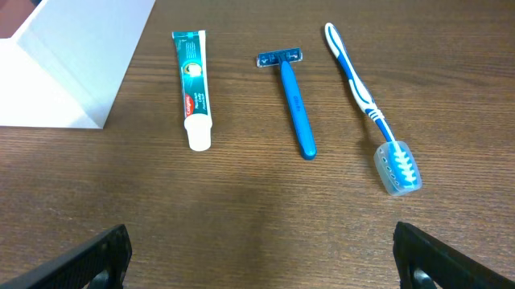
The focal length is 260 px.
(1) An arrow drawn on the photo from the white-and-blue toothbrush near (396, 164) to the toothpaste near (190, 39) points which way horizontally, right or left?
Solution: left
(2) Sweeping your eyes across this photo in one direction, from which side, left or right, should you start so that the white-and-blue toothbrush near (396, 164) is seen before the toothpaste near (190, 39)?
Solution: right
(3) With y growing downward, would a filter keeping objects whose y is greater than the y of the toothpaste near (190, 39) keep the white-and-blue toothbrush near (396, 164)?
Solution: yes
